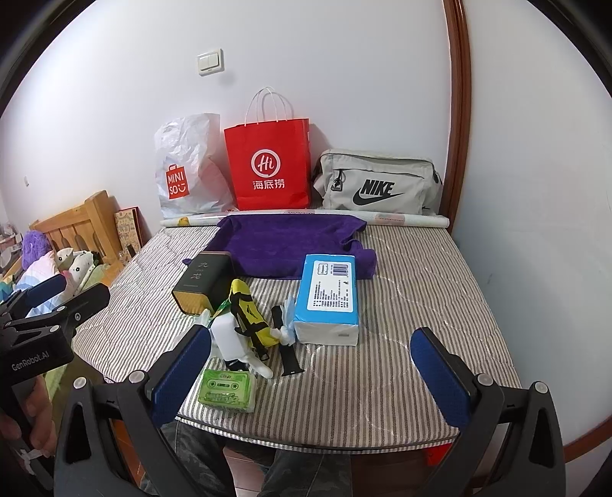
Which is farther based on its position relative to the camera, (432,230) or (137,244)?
(137,244)

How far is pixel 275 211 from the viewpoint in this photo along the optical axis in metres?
0.64

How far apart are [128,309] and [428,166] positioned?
86.4cm

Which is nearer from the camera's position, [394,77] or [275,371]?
[275,371]

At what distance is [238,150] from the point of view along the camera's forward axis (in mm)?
603

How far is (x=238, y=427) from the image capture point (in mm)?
238

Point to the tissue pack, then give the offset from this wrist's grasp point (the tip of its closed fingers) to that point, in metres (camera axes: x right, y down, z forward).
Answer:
(329, 294), offset (0.027, 0.015, 0.219)

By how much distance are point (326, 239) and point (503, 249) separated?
1.580ft

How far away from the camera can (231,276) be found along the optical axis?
44.1 centimetres

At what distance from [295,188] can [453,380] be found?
658 mm

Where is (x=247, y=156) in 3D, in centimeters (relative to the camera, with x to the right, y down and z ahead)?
(-18.0, -29.5, 61.2)

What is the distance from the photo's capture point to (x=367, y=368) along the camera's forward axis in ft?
1.01

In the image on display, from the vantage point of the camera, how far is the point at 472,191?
0.61 m

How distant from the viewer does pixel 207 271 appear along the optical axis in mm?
396

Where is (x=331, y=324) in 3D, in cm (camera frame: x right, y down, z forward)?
(2.8, 8.6, 30.7)

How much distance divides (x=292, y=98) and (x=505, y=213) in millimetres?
699

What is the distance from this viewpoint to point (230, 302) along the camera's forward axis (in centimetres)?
29.9

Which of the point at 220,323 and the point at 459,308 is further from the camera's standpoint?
the point at 459,308
